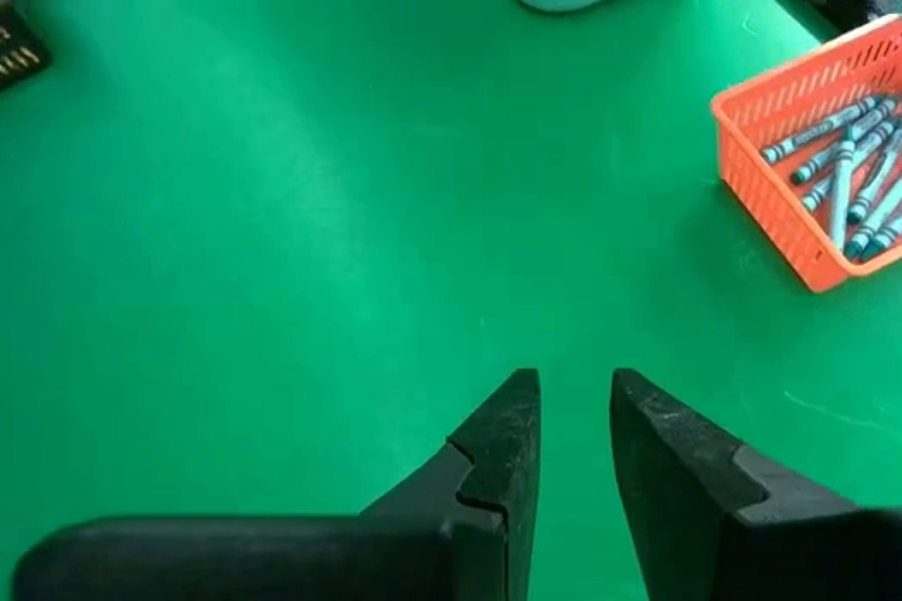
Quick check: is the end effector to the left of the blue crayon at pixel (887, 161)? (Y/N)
Y
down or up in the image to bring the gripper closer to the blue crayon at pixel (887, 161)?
up
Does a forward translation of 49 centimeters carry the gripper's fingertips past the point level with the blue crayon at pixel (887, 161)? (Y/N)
Y
